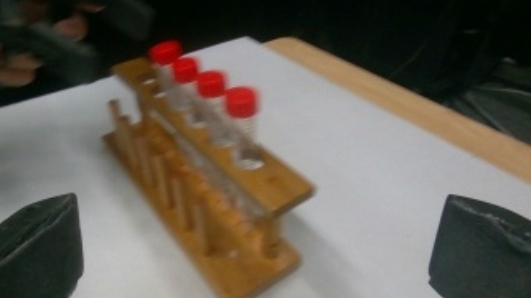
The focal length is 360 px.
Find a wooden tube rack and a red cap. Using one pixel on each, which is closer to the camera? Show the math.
Wooden tube rack: at (220, 203), depth ~ 30.8 cm
Red cap: at (241, 94), depth ~ 20.9 cm
Compare the depths: 20.9 < 30.8
Answer: red cap
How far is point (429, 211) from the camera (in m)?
0.313
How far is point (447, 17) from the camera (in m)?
1.270
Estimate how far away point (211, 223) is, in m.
0.292
